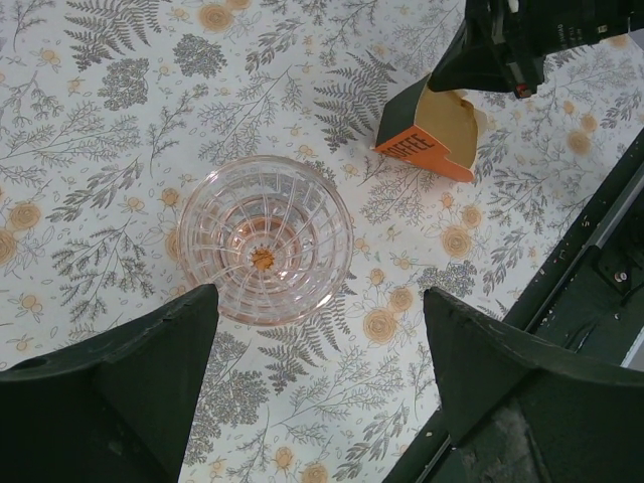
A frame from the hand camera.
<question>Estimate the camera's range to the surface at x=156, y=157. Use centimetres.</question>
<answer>43.8 centimetres.</answer>
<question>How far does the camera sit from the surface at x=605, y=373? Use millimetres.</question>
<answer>It's roughly 69 millimetres from the lens.</answer>
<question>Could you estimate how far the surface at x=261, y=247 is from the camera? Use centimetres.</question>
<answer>The depth is 30.7 centimetres.</answer>
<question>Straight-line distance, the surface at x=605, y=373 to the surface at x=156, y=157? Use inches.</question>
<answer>17.9 inches</answer>
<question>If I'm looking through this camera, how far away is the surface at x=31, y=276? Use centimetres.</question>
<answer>About 39.0 centimetres from the camera.</answer>
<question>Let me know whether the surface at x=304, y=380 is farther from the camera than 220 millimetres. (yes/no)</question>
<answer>yes</answer>
